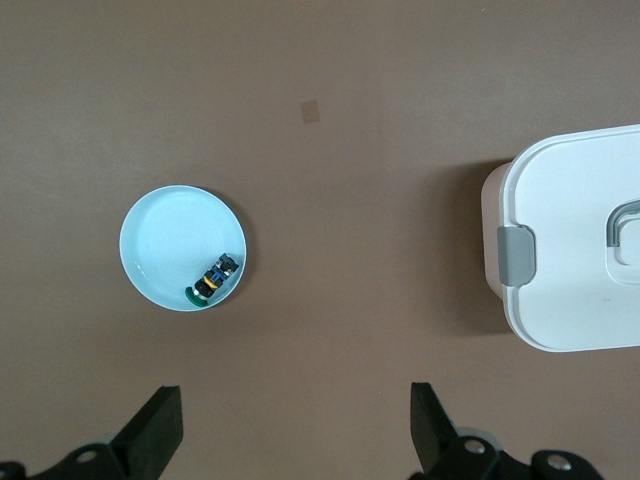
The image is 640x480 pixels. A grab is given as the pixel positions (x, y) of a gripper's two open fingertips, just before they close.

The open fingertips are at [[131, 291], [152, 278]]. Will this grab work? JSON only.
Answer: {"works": true}

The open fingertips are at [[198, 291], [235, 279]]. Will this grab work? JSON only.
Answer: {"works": false, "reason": "too_narrow"}

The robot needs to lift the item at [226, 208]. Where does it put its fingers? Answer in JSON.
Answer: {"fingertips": [[210, 258], [219, 308]]}

